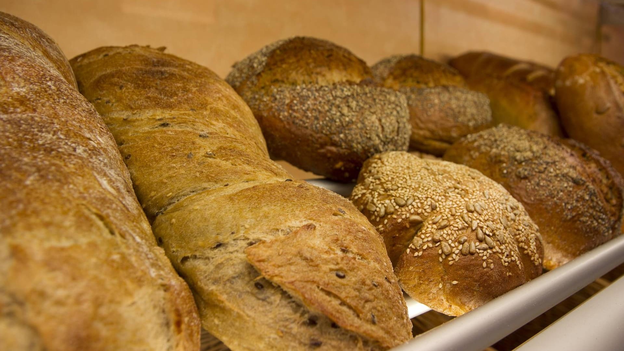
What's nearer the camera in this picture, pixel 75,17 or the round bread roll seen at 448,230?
round bread roll seen at 448,230
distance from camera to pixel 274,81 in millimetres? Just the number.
514
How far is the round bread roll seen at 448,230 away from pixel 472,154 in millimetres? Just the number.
180
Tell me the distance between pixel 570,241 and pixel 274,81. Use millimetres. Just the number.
316
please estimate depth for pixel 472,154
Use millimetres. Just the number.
550
